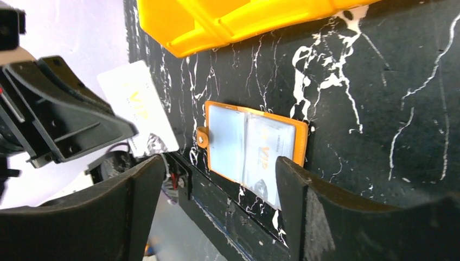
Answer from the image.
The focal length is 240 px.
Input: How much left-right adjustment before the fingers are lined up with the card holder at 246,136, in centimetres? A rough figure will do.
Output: Right: 3 cm
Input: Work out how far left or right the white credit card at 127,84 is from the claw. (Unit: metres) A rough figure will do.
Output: Left: 0.08 m
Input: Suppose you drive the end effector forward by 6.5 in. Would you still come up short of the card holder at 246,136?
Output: Nope
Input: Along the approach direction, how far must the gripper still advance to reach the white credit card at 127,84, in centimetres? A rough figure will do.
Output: 9 cm
